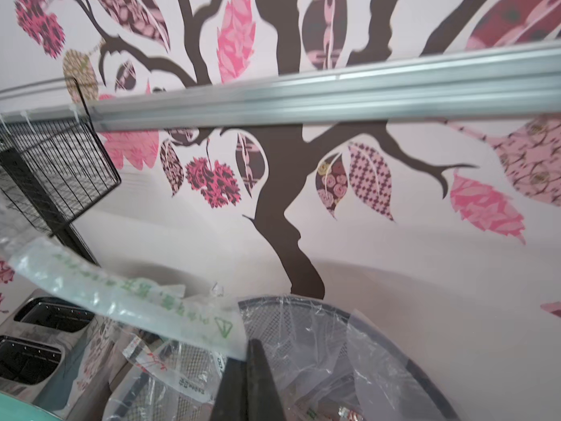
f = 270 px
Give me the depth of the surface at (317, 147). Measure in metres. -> 0.274 metres
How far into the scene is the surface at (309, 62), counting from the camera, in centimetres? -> 22.5 centimetres
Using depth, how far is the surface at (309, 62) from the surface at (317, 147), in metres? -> 0.075 metres
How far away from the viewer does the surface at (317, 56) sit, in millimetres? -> 221 millimetres
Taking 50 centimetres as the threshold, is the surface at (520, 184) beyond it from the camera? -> no
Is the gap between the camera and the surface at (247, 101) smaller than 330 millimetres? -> yes
